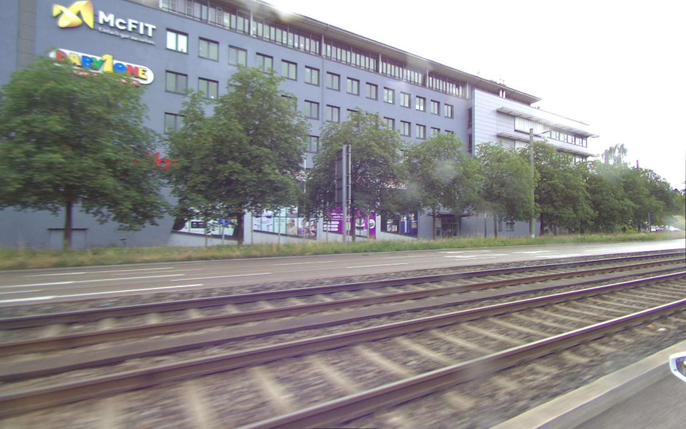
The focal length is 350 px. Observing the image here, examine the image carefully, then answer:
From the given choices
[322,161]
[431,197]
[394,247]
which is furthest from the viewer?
[431,197]

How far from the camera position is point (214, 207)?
19298 millimetres

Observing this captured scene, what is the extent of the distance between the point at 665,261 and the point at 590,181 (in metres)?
35.5

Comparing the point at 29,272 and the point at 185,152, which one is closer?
the point at 29,272

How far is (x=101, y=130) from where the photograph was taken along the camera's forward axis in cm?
1632

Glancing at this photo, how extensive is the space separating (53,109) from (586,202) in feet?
162

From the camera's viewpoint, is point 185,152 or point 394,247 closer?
point 185,152

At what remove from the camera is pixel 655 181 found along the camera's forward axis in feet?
170

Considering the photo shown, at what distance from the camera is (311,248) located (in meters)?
20.4

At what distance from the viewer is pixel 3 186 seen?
13995mm

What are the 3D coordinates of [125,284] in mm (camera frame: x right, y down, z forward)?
(-5679, 1657, 9093)

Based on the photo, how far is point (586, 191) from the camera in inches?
1674

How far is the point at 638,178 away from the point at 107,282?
6050 cm

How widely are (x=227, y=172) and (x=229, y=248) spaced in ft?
16.1

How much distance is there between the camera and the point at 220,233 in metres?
32.5

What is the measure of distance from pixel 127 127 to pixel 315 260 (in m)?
11.5

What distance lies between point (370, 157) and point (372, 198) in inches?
208

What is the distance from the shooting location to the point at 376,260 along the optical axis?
14555 mm

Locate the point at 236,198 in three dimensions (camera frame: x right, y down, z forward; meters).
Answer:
(-5.96, -0.97, 19.22)

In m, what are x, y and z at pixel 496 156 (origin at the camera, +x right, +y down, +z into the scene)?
(14.68, -5.65, 34.29)

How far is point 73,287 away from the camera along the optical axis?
8697mm

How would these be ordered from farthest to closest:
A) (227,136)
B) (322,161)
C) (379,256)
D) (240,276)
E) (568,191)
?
(568,191), (322,161), (227,136), (379,256), (240,276)

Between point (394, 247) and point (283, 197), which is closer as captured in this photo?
point (283, 197)
